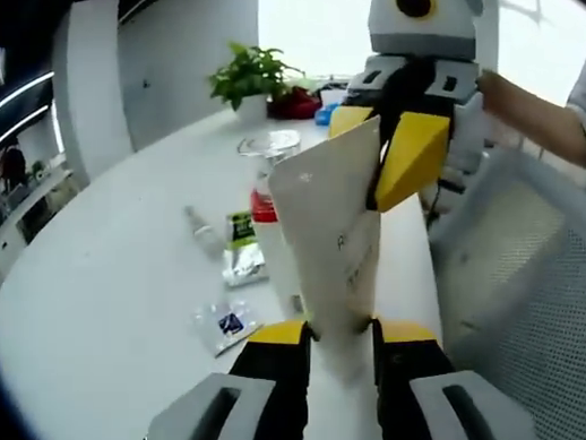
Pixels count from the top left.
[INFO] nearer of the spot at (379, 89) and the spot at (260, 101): the spot at (379, 89)
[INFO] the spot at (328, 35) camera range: 64 inches
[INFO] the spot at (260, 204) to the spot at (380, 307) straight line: 6 inches
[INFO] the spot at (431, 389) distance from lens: 2 inches
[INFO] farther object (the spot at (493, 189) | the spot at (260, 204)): the spot at (493, 189)
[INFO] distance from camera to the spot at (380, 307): 8 inches
